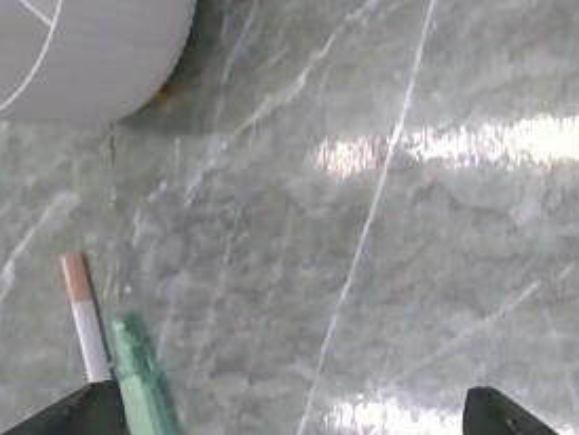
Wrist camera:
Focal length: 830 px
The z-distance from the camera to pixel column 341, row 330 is 38.7 cm.
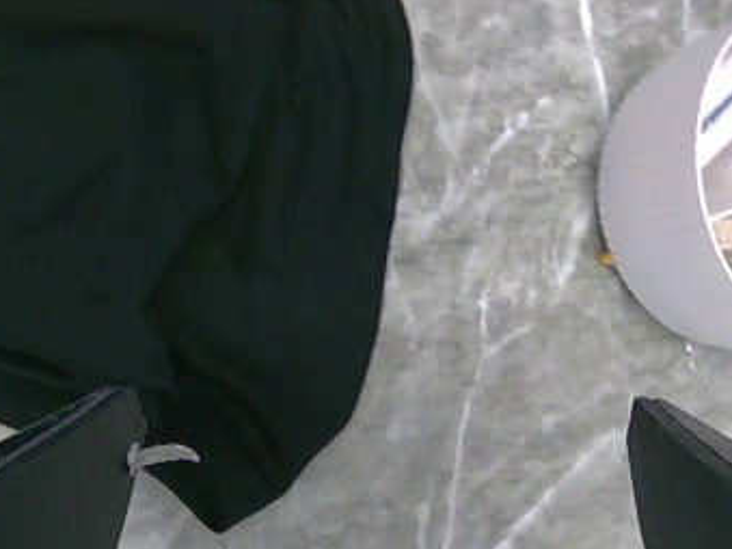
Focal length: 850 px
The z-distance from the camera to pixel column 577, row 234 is 40.2 cm.
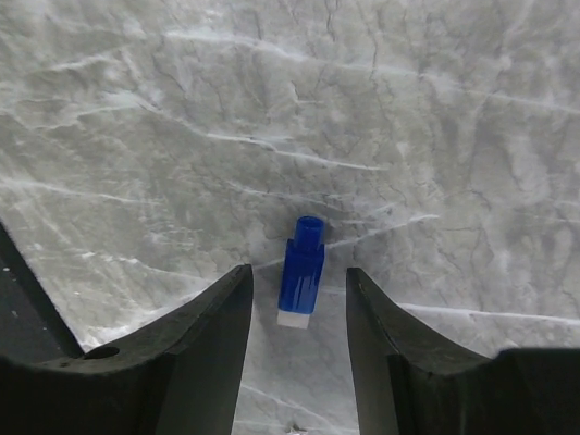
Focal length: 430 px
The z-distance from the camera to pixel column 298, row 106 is 13.0 cm.
